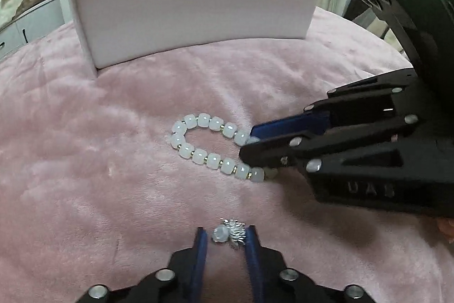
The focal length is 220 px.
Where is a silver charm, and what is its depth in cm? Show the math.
Pixel: (233, 232)
Endpoints: (227, 241), (234, 219)
Span in pixels = √((234 − 227)² + (241 − 219)²) = 23 px
Actual span ≈ 1.2 cm
Distance = focal length × actual span / span in pixels = 220 × 1.2 / 23 = 11.5 cm
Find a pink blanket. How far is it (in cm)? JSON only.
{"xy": [62, 188], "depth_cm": 12.1}
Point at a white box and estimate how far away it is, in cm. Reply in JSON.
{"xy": [145, 9], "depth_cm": 15.3}
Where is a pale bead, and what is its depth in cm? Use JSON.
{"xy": [189, 119], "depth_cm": 15.8}
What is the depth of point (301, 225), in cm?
12.0
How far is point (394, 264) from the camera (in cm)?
10.3
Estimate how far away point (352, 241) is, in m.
0.114
